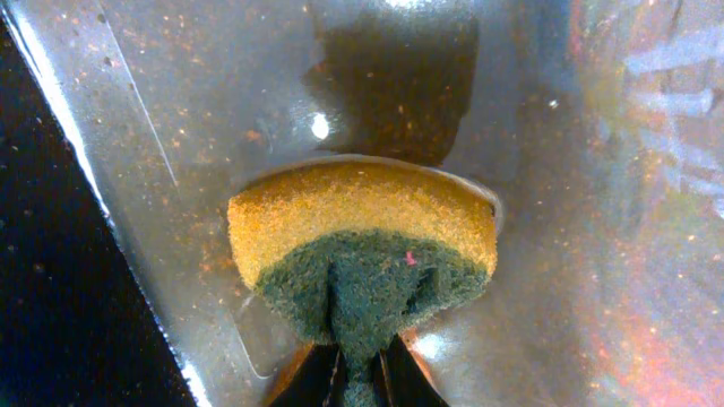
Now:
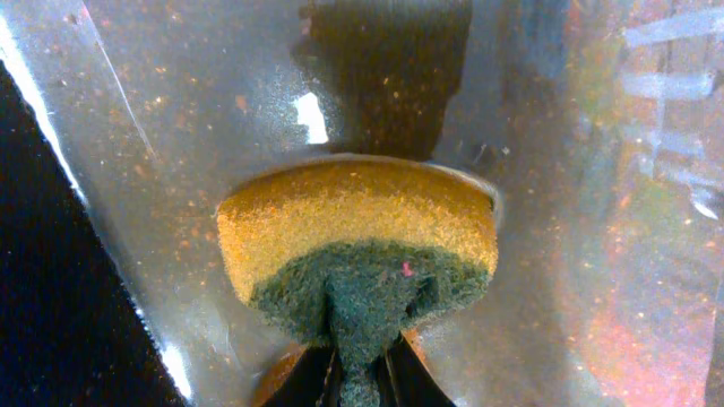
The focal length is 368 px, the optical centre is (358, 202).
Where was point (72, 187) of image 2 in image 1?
[106, 215]
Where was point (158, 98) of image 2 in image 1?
[182, 130]
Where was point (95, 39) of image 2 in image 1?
[129, 79]
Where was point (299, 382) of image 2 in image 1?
on the gripper
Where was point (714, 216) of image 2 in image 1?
out of view
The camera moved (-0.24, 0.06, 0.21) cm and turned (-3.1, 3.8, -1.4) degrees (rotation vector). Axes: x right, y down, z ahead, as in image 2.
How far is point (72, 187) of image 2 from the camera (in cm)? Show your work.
Match in image 1: (106, 215)
Lens distortion: small
Corrected for the turn = (106, 215) rotated by (3.1, -3.8, 1.4) degrees = (68, 188)
Parallax in x = 68 - 72 = -4 px, too small to triangulate
Estimated depth ≈ 8.5 cm
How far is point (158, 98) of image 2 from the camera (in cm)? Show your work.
Match in image 1: (182, 130)
Lens distortion: small
Corrected for the turn = (182, 130) rotated by (3.1, -3.8, 1.4) degrees = (151, 101)
Parallax in x = 151 - 158 = -7 px, too small to triangulate
Estimated depth ≈ 7.7 cm
